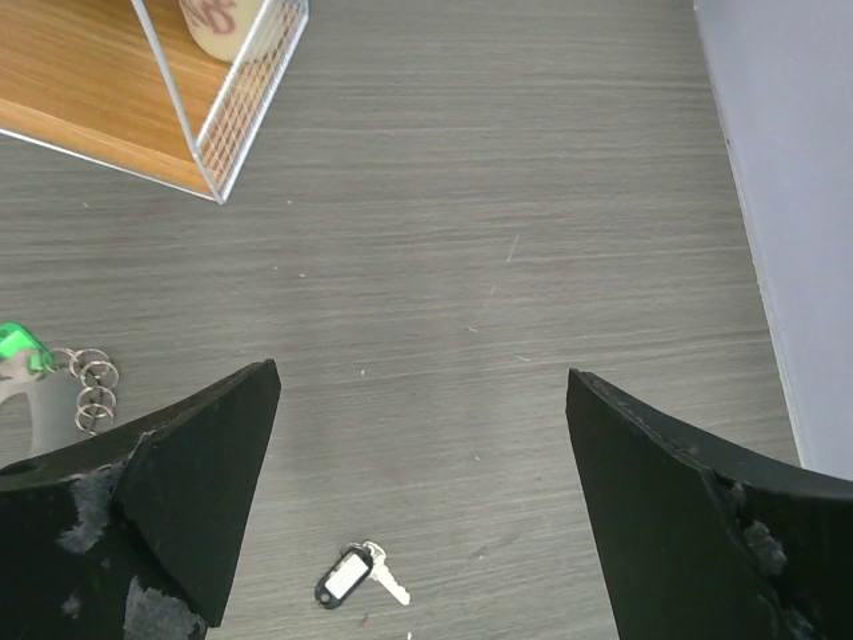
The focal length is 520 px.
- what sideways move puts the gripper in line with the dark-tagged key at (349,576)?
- left by 2.1 inches
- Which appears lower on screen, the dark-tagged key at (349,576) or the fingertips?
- the dark-tagged key at (349,576)
